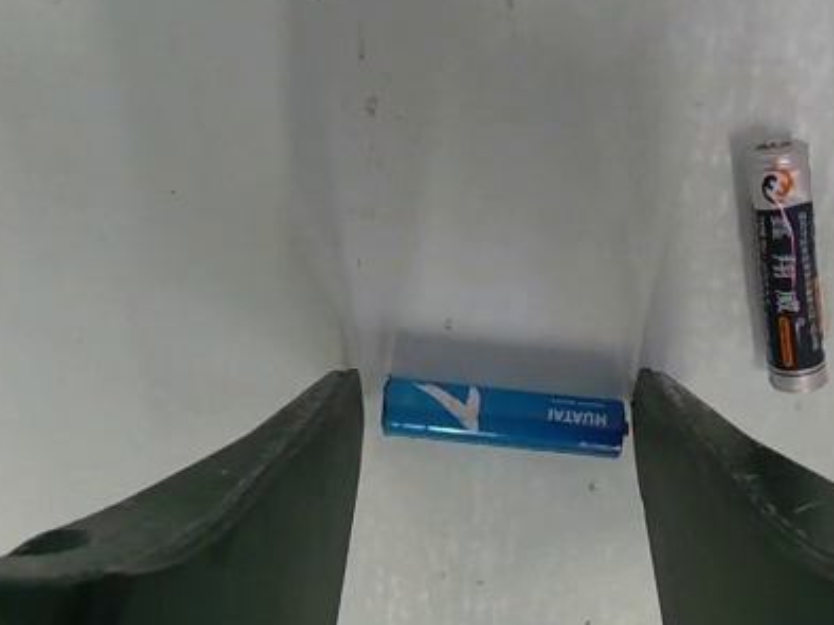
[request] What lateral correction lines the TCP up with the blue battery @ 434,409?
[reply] 11 millimeters to the left, more or less.
